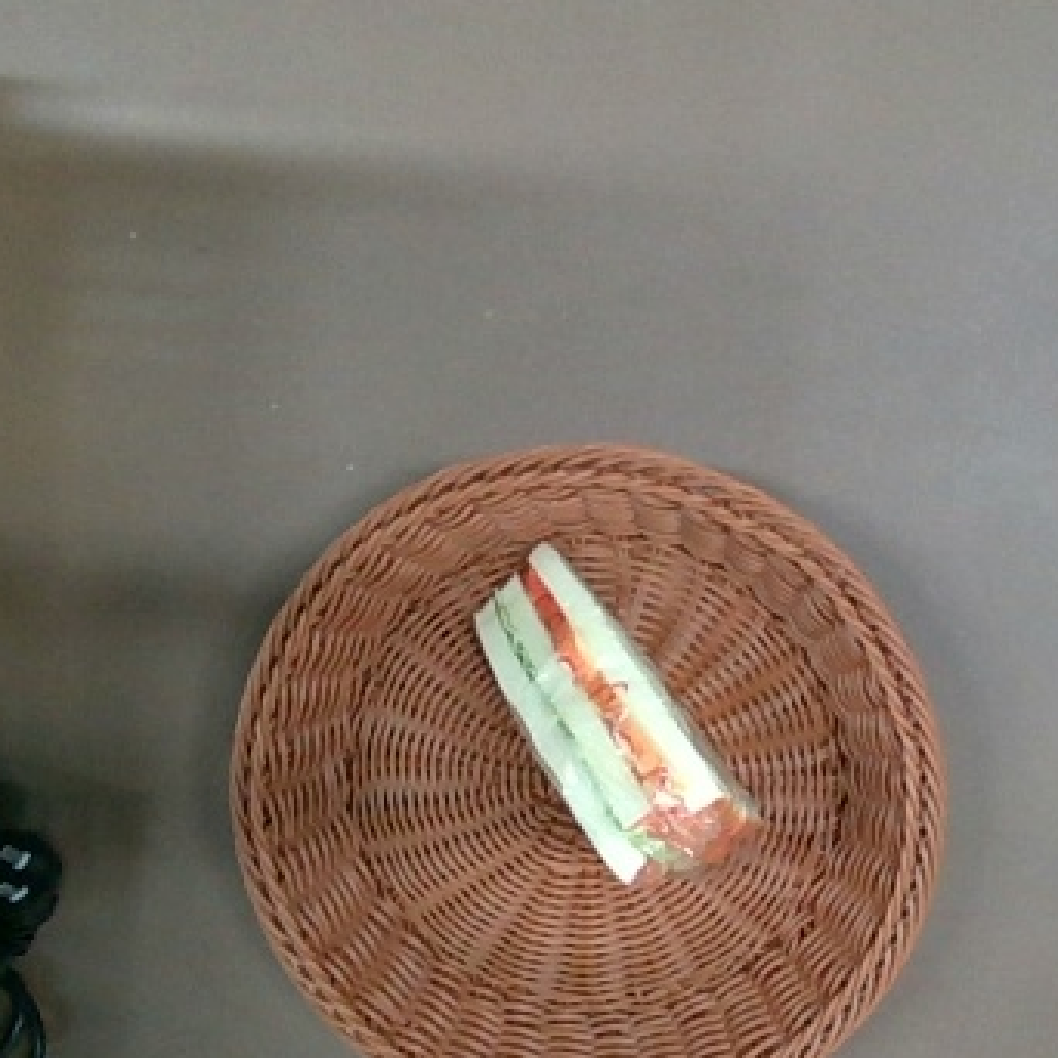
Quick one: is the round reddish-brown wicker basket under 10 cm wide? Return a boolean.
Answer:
false
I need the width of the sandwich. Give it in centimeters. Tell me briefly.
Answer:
5.2 cm wide.
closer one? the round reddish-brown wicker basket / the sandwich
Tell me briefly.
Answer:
That's the sandwich.
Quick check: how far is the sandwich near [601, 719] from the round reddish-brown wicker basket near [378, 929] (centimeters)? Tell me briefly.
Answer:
Roughly 17.4 cm in a straight line.
